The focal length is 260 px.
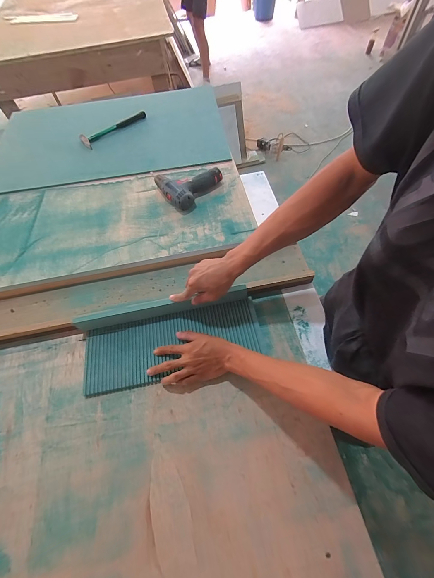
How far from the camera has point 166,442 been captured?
0.511m

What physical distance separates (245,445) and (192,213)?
62.4 centimetres

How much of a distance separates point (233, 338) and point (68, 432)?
383mm

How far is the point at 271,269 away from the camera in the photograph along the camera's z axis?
2.225 ft

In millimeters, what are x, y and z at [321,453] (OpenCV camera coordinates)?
(194, 307, 486)

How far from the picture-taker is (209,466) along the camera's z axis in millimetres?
489

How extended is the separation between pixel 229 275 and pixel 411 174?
31.7cm

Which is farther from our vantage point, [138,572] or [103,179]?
[103,179]

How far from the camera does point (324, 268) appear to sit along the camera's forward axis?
160.6 centimetres

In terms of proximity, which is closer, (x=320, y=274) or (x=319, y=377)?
(x=319, y=377)

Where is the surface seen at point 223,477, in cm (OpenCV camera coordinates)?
(1.3, 34.5, 48.0)

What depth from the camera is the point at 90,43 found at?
5.001ft

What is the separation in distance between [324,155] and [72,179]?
192.2 centimetres

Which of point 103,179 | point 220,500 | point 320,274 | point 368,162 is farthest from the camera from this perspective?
point 320,274

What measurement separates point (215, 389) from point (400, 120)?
526 mm

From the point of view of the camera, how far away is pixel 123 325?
2.035 feet

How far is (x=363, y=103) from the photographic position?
33.3 centimetres

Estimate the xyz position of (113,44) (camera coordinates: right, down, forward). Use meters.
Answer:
(-0.601, -1.419, 1.497)

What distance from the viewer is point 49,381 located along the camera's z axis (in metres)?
0.583

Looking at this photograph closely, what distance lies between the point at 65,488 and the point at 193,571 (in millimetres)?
262

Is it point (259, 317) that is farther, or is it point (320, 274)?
point (320, 274)

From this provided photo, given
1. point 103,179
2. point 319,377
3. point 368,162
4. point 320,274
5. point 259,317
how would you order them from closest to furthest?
point 368,162 < point 319,377 < point 259,317 < point 103,179 < point 320,274

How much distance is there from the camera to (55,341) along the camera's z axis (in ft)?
2.062
